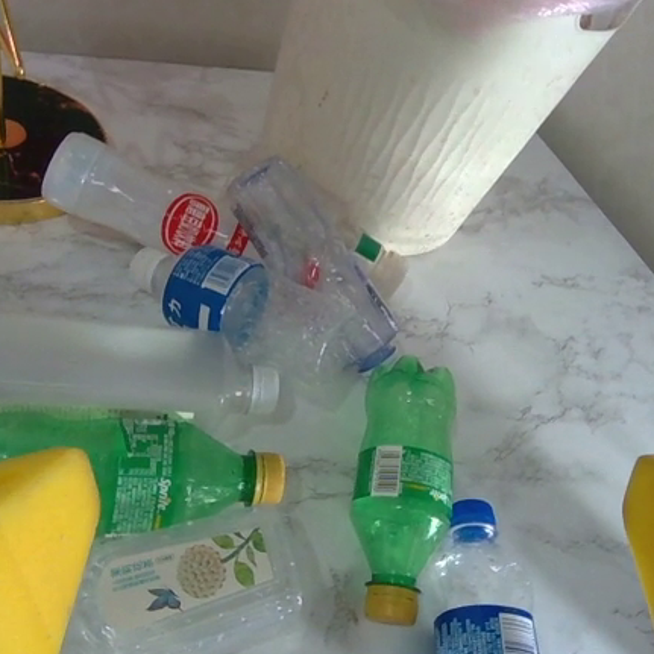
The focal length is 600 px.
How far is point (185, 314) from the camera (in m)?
0.384
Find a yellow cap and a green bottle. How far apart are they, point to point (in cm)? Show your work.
Yellow cap: at (392, 604), depth ~ 32.9 cm
Green bottle: at (402, 490), depth ~ 34.6 cm
Offset in the image plane ~ 5.9 cm
Depth offset = 34.6 - 32.9 = 1.7 cm
Straight-line distance = sqrt(offset in the image plane**2 + depth offset**2) = sqrt(5.9**2 + 1.7**2) = 6.1 cm
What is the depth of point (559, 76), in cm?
42.6
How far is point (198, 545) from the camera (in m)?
0.283
